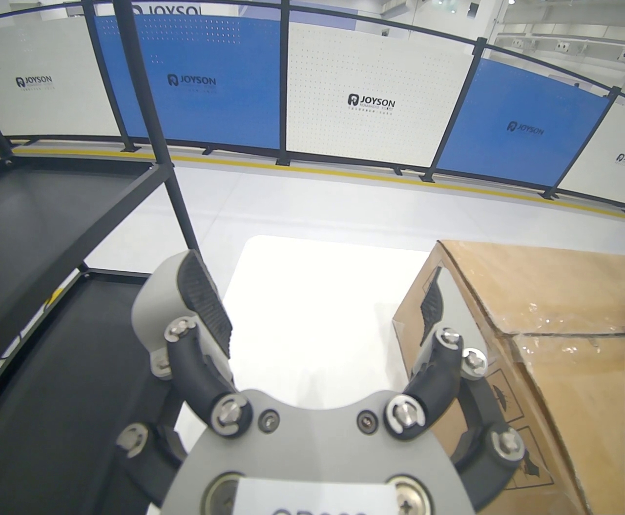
Report the depth value at the surface at (467, 375). (in centimeters) A rough figure will do. Format: JSON

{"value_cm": 8}

which is deeper the surface at (517, 180) or the surface at (153, 189)
Format: JSON

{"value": "surface at (517, 180)"}

What is the direct line distance between the surface at (517, 180) and the surface at (424, 183)? (in centimeters) A rough figure will do. Format: JSON

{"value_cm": 111}

Tell me the distance from the camera to the surface at (424, 183). (in centimeters) A rough figure will do. Format: JSON

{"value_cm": 233}

If I'm looking through this camera, how far away is the surface at (64, 265)? (in centimeters) A rough figure will do. Format: JSON

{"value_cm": 25}

Which is further off, the surface at (175, 459) or the surface at (91, 304)? Format: JSON

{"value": "surface at (91, 304)"}

